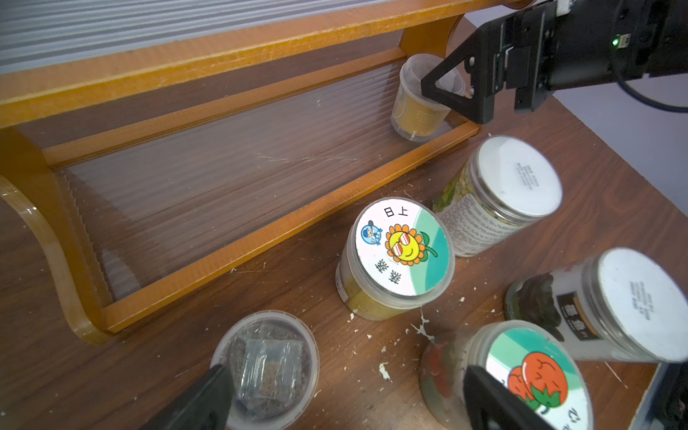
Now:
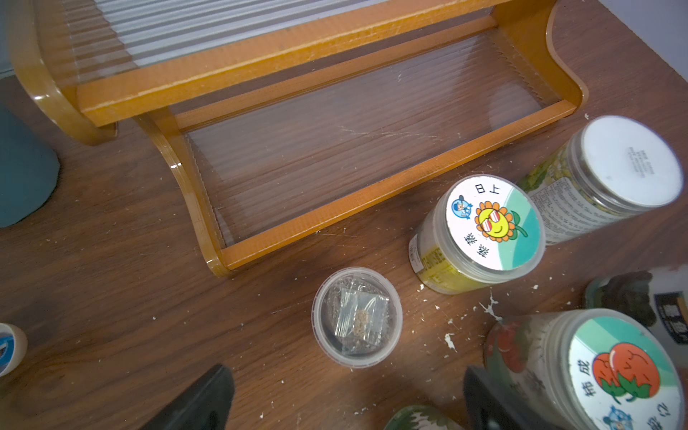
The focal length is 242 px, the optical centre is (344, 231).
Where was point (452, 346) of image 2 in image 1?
[387, 377]
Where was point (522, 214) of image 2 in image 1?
[431, 234]
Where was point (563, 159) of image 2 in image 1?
[466, 176]
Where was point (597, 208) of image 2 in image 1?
[499, 221]
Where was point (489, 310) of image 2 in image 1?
[421, 330]
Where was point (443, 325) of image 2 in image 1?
[376, 355]
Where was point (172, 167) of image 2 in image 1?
[23, 213]
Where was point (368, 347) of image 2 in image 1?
[280, 406]
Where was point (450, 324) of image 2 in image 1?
[384, 352]
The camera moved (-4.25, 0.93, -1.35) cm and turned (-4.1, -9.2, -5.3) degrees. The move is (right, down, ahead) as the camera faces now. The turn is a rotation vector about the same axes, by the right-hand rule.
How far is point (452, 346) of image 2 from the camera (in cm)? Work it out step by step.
In image 1: (387, 377)
Lens distortion: small, but non-square pixels can throw off triangulation
Depth by eye ≈ 24.1 cm
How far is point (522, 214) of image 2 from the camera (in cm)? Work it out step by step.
In image 1: (431, 234)
Lens distortion: small
With the camera's turn undone = (431, 234) rotated by (4.1, 9.2, 5.3) degrees = (478, 227)
Disparity in x = 478 − 522 = -44 px
Pixels from centre = 478 − 344 = 134 px
Depth = (focal length × move right − pixels from centre × move ahead) / disparity = (242 × (-4.25) − 134 × (-1.35)) / (-44) = (-1028.5 − (-180.9)) / (-44) = -847.6 / (-44) = 19.3 cm
